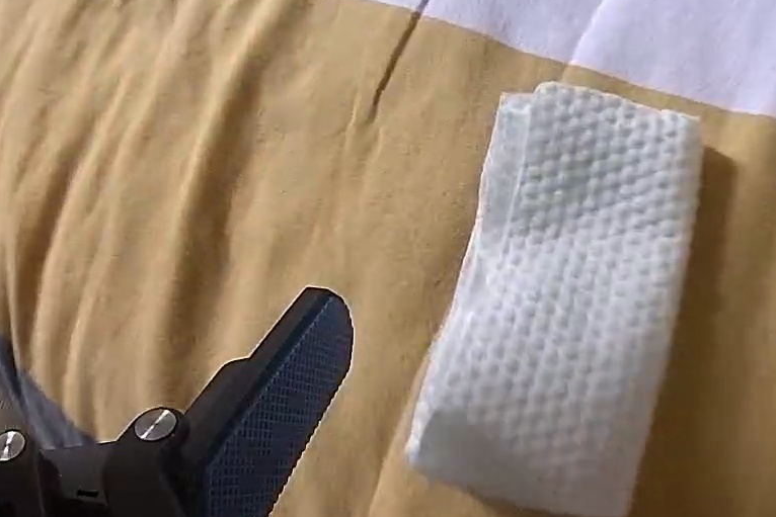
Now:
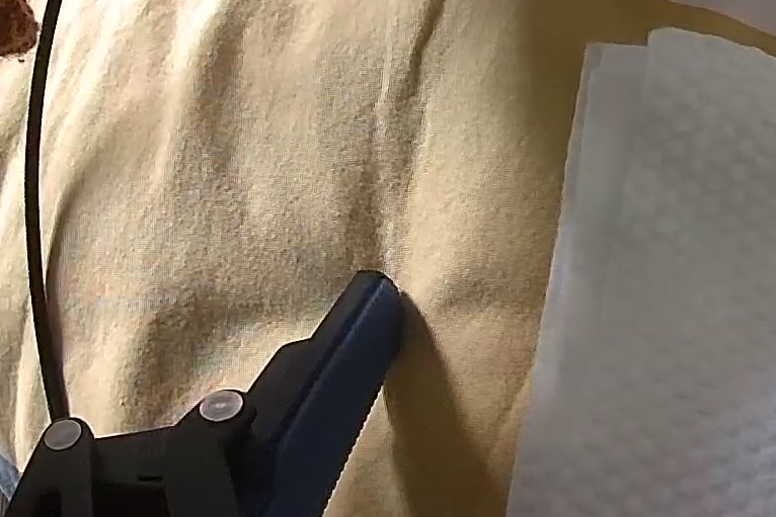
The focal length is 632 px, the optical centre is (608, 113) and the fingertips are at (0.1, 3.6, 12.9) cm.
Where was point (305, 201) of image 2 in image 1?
[292, 193]
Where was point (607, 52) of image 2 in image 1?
[512, 98]
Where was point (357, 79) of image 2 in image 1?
[335, 111]
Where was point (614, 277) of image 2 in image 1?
[504, 257]
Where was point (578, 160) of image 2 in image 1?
[489, 173]
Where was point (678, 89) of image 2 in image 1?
[551, 124]
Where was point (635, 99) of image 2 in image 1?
[523, 131]
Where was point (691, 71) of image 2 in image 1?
[560, 104]
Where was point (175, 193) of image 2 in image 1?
[207, 192]
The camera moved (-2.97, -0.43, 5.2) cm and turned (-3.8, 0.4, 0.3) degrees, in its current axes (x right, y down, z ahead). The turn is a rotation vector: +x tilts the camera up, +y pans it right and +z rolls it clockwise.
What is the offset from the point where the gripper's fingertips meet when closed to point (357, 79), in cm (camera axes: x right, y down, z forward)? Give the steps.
Match in image 1: (335, 111)
Lens distortion: too large to triangulate
Estimated depth: about 12.3 cm
Right of the camera: about -5.2 cm
Down from the camera: about -0.7 cm
From the fingertips = (right, down, depth) - fingertips = (-5.2, -0.7, 12.3) - (0.1, 3.6, 12.9) = (-5.3, -4.3, -0.6) cm
Between the fingers? no
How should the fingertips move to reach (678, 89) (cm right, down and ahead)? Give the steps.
Match in image 1: (551, 124)
Lens distortion: small
Corrected for the turn = (551, 124) rotated by (3.8, -0.4, -0.3) degrees = (546, 82)
Parallax in x = 546 - 678 = -132 px
Pixels from centre = 546 - 608 = -62 px
Depth = (focal length * move right - pixels from centre * move ahead) / parallax = (632 * (-2.97) - (-62) * 5.2) / (-132) = (-1877.04 - (-322.4)) / (-132) = -1554.64 / (-132) = 11.8 cm
Right of the camera = (x - centre x) * depth / focal length = (678 - 608) * 11.8 / 632 = 1.3 cm
Down from the camera = (y - centre y) * depth / focal length = (89 - 113) * 11.8 / 632 = -0.4 cm
From the fingertips = (right, down, depth) - fingertips = (1.3, -0.4, 11.8) - (0.1, 3.6, 12.9) = (1.2, -4.0, -1.1) cm
Between the fingers? no
